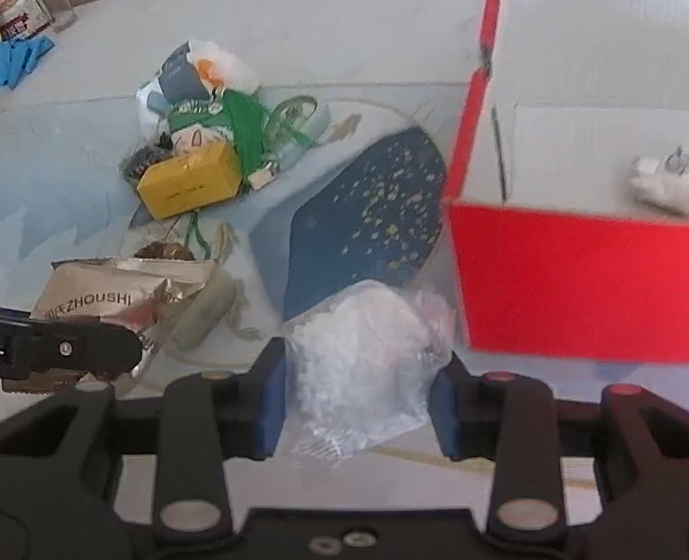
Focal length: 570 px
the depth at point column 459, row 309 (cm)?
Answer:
30.6 centimetres.
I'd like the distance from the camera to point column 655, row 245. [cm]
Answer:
18.3 centimetres.
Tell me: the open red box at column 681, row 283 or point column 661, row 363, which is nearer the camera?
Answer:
The open red box at column 681, row 283.
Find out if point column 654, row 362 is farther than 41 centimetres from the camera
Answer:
No.
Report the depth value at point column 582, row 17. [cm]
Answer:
31.9 centimetres.
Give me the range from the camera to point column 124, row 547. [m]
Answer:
0.053 metres.
